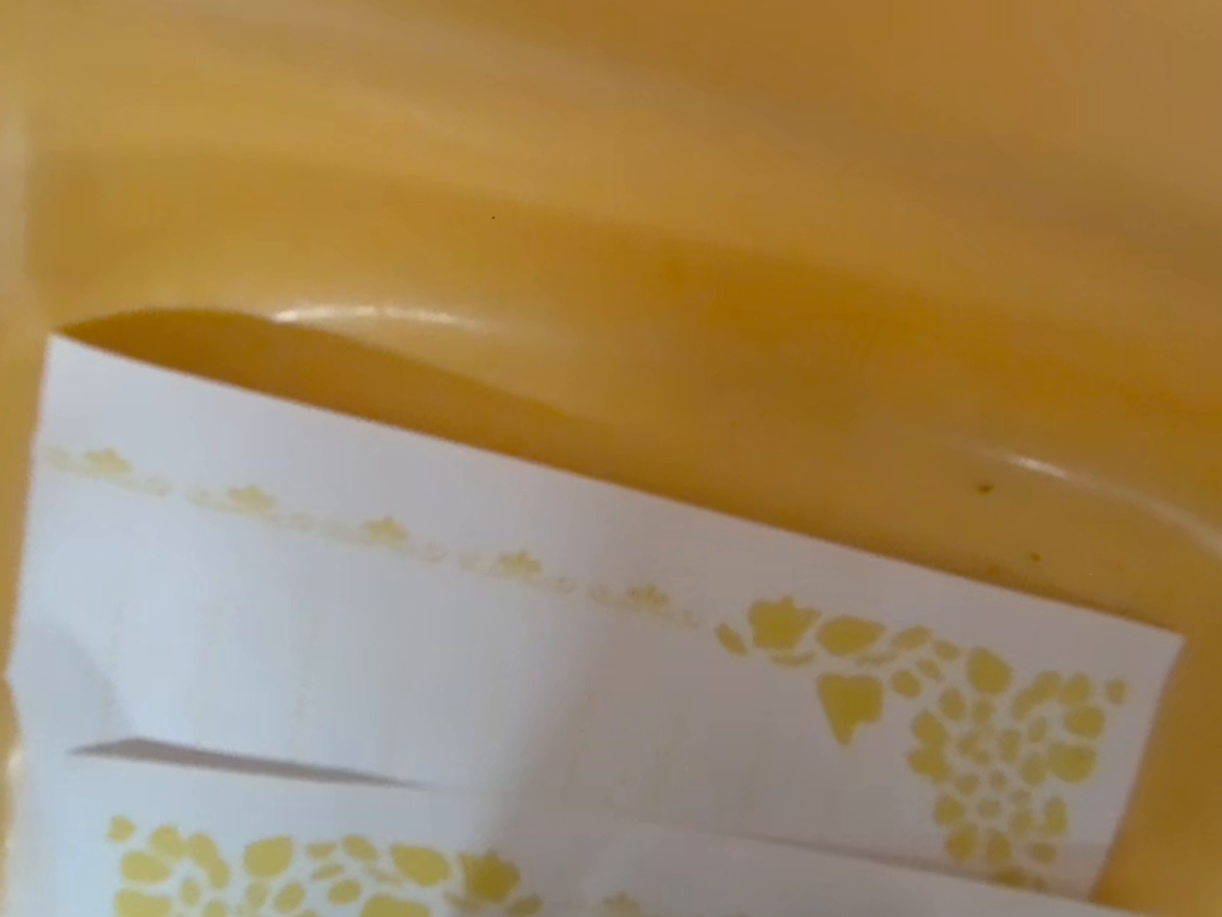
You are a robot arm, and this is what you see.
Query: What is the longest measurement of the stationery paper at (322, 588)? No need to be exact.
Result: 10 cm
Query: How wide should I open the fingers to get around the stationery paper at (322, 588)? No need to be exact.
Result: 3 cm
